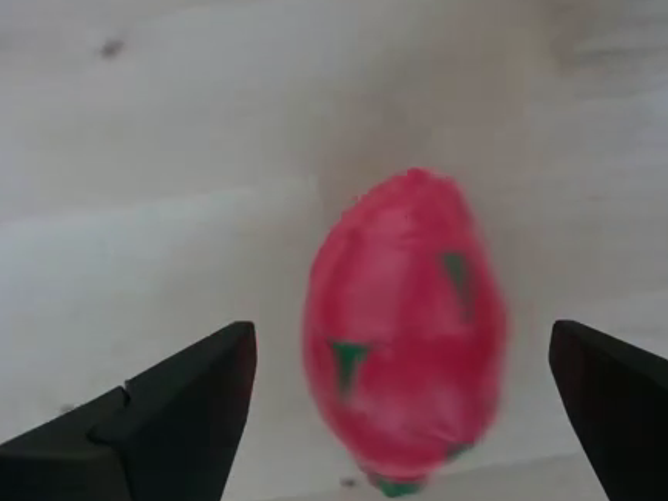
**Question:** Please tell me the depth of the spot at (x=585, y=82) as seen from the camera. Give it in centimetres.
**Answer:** The range from the camera to the spot at (x=585, y=82) is 12.9 cm.

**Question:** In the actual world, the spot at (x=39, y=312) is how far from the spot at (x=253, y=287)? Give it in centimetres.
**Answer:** The real-world distance between the spot at (x=39, y=312) and the spot at (x=253, y=287) is approximately 6.1 cm.

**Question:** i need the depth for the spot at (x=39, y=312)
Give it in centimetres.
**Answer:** From the viewpoint of this photo, the spot at (x=39, y=312) is 14.4 cm away.

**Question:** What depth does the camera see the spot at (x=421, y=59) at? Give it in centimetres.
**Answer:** The spot at (x=421, y=59) has a depth from the camera of 13.0 cm.

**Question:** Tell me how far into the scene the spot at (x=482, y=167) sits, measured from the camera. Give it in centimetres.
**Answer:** In camera coordinates, the spot at (x=482, y=167) has a depth of 13.3 cm.

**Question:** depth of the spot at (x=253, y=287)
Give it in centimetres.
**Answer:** The spot at (x=253, y=287) lies at roughly 14.1 cm from the camera.

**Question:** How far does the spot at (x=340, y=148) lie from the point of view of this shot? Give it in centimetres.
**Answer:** The depth at the spot at (x=340, y=148) is 13.4 cm.

